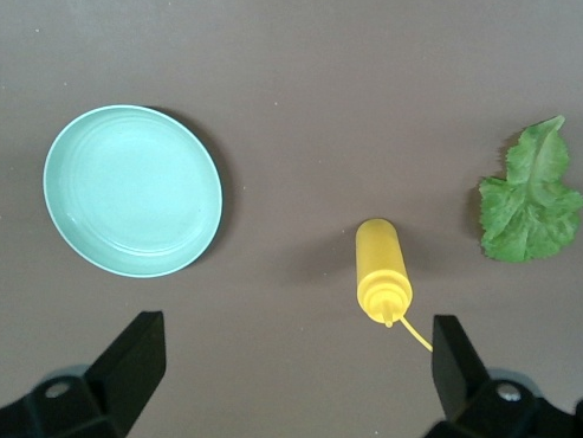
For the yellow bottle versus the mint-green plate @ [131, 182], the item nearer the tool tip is the yellow bottle.
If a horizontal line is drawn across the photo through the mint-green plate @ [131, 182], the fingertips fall below it.
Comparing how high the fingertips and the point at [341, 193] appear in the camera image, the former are lower.
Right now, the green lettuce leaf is 413 mm from the gripper tips.
